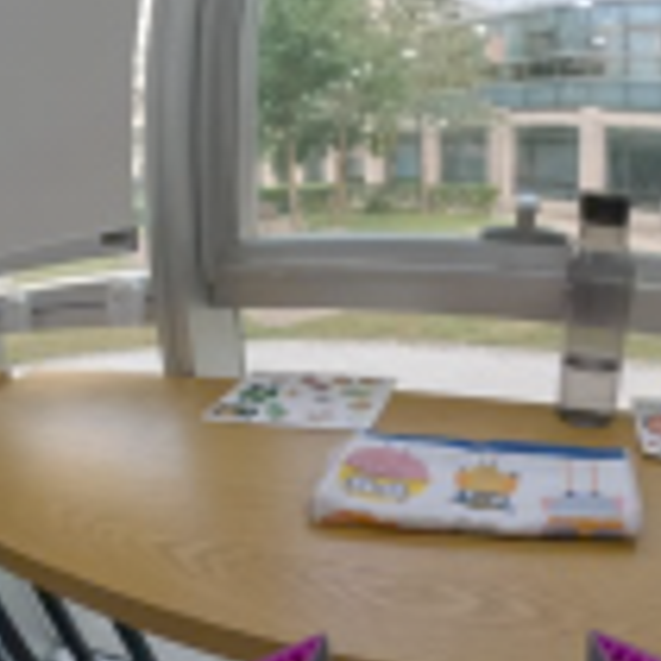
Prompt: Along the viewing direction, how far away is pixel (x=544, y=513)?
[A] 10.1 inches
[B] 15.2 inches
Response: [B] 15.2 inches

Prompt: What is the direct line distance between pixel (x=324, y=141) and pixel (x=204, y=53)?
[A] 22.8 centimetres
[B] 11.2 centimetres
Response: [A] 22.8 centimetres

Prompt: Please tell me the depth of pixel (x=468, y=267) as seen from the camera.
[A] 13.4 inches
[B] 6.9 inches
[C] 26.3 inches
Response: [C] 26.3 inches

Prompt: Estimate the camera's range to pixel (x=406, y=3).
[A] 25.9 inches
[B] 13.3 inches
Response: [A] 25.9 inches

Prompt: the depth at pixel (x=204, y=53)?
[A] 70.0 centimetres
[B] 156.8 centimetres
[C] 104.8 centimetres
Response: [A] 70.0 centimetres

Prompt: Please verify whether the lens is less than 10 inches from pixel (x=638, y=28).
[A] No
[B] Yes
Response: [A] No

